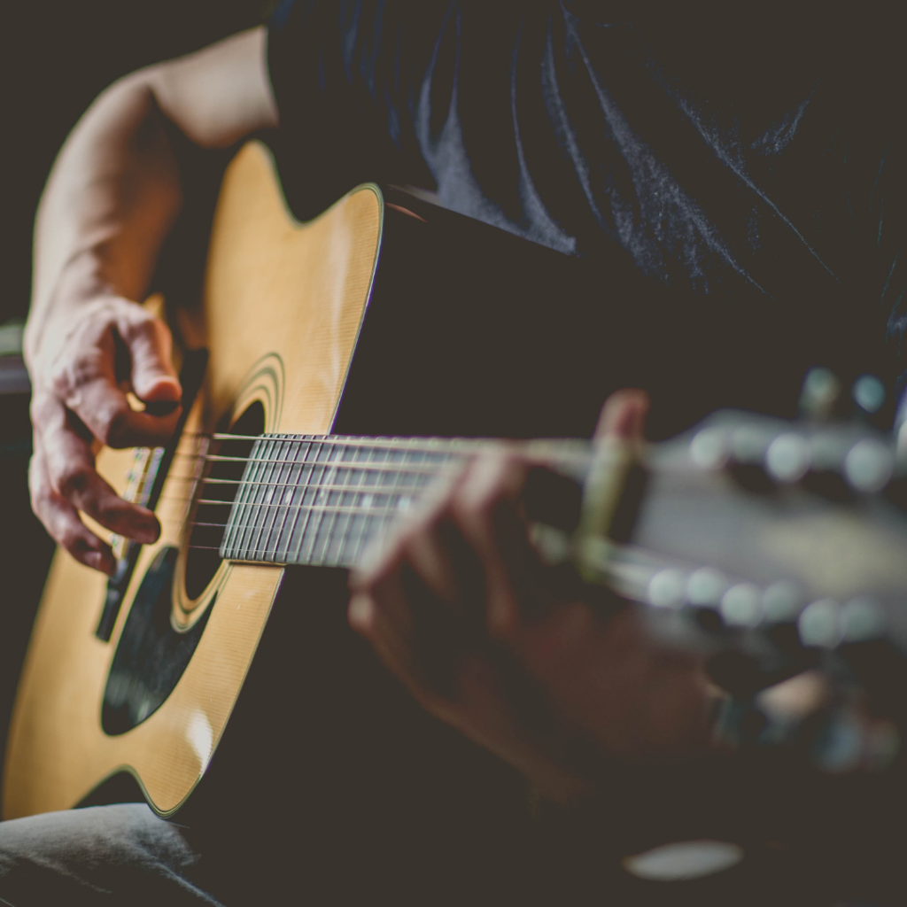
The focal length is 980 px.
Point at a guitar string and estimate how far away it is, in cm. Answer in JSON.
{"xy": [351, 440], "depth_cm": 43.0}
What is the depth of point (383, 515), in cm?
39.7
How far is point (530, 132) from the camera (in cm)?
57.8
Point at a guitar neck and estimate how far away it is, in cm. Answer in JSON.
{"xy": [336, 492], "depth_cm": 42.6}
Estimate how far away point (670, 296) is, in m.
0.519
